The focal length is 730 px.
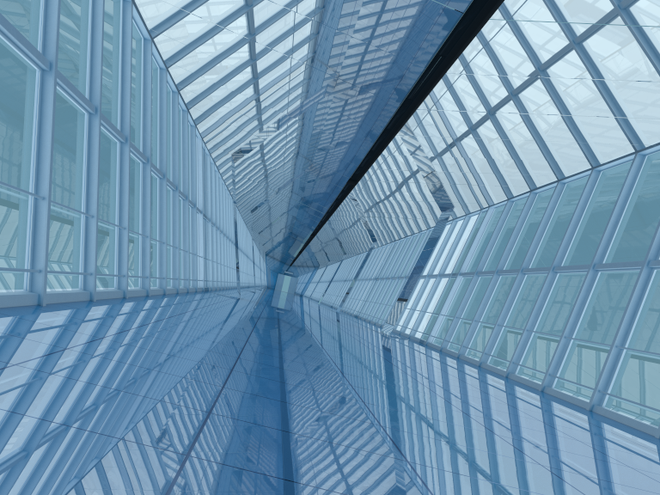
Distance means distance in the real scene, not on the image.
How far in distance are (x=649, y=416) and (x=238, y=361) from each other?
29428 mm

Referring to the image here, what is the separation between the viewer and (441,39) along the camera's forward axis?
7.78 m

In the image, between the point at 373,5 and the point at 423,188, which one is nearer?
the point at 373,5

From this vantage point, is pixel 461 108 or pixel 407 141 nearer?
pixel 461 108

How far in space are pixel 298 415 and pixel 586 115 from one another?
8109 mm

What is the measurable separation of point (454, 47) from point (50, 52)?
4501 mm

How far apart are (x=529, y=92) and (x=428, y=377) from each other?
12.9 ft

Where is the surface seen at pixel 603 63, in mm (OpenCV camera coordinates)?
(3201, -2100, 8309)

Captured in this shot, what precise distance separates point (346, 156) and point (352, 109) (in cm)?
407

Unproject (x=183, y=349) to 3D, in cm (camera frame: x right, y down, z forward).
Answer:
(-122, 80, 647)

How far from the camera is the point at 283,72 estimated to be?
38.6 ft

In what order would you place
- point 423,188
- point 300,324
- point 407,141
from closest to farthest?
1. point 407,141
2. point 300,324
3. point 423,188

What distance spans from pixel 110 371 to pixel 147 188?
9.12 m

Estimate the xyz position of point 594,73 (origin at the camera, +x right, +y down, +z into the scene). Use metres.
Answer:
(3.24, -2.08, 8.74)

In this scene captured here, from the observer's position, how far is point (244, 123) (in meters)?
17.6

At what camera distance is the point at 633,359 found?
3199 cm

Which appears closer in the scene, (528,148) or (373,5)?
(373,5)

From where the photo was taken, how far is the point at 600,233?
33.8 metres

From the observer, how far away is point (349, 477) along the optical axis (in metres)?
3.37

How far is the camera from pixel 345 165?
17314mm

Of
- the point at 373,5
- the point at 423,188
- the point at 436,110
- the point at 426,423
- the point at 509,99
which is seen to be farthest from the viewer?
the point at 423,188

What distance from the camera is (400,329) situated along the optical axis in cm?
2395

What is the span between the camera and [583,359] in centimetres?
3092
